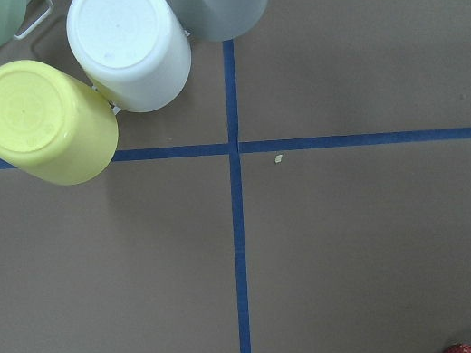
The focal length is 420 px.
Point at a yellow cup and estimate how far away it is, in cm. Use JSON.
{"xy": [39, 119], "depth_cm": 22.7}
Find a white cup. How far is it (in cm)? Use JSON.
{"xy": [129, 45], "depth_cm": 22.7}
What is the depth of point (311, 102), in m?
0.377
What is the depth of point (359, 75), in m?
0.375
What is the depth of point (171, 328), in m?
0.385
